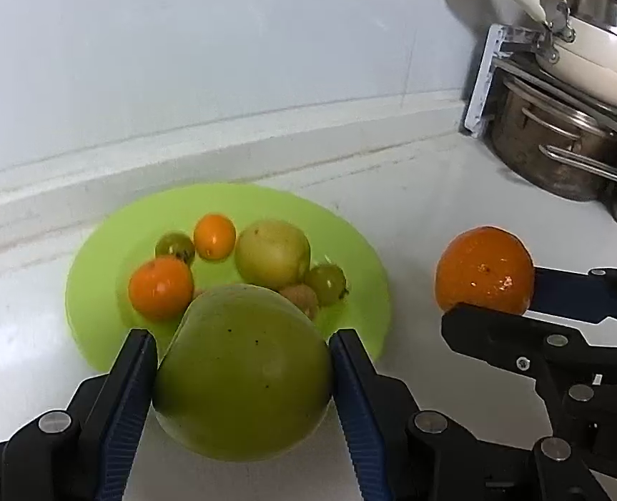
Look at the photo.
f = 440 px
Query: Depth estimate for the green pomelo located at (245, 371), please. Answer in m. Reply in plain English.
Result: About 0.098 m.
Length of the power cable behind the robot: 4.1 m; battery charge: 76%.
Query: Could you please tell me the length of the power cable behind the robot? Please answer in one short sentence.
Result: The power cable behind the robot is 4.1 m long.
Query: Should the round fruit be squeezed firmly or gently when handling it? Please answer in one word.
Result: Gently
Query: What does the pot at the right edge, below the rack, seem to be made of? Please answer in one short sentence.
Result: It seems to be made of shiny metal.
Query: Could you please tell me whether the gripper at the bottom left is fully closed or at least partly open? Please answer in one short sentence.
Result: It is at least partly open, with its fingers apart on either side of a fruit.
